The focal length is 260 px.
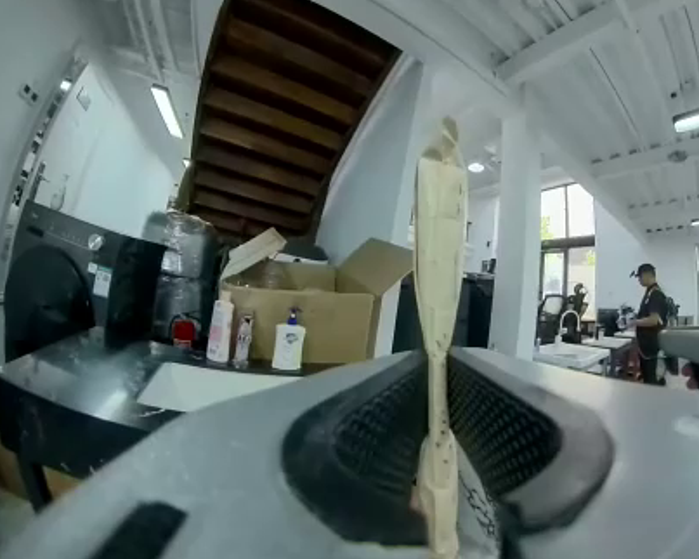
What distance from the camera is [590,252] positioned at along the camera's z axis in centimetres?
416.9

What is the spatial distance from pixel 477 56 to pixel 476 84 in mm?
198

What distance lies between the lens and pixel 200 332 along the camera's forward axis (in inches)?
69.79

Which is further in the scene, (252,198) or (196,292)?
(252,198)

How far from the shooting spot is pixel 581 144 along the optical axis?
1.793 m

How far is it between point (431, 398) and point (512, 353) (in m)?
1.691

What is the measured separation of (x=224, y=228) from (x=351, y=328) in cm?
224.0

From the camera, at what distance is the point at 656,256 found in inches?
117.41

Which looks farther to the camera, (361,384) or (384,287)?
(384,287)

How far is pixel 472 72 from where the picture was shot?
1237mm

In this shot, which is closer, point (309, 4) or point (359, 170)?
point (309, 4)

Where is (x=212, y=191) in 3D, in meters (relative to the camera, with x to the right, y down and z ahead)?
(-1.413, -0.815, 2.544)

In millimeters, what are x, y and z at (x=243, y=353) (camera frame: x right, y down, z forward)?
(-338, 236, 859)

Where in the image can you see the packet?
(441, 290)

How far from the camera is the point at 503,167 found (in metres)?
1.608

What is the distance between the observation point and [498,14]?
913 mm

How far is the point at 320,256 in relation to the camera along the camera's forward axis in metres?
1.921

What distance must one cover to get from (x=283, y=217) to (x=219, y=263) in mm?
896
